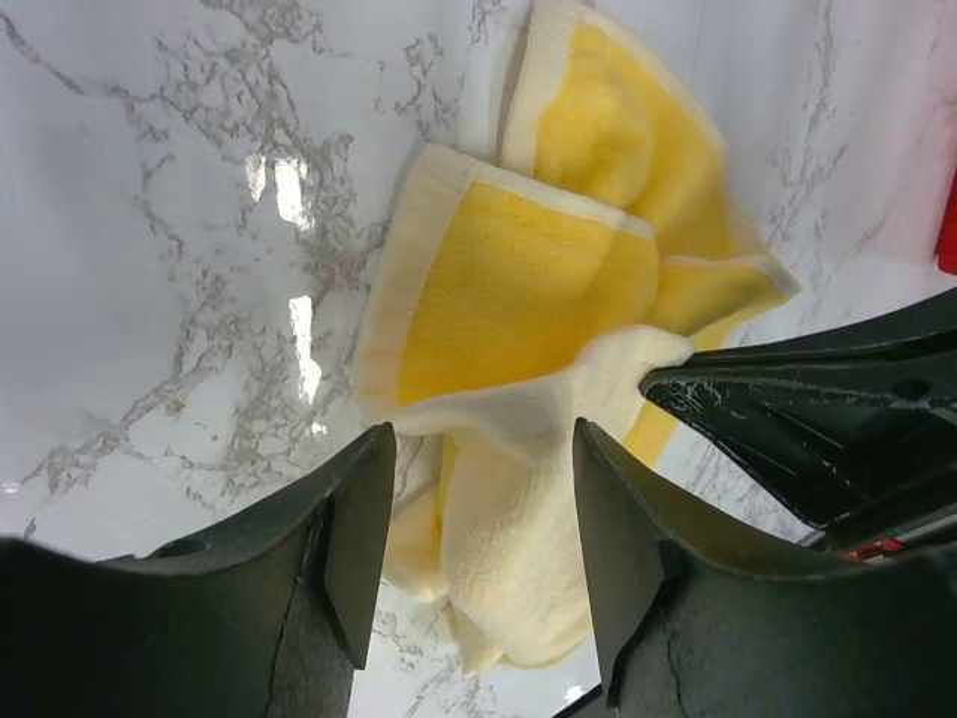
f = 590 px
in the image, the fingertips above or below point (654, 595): above
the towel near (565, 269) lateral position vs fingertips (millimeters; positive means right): +29
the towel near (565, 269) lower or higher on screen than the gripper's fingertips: higher
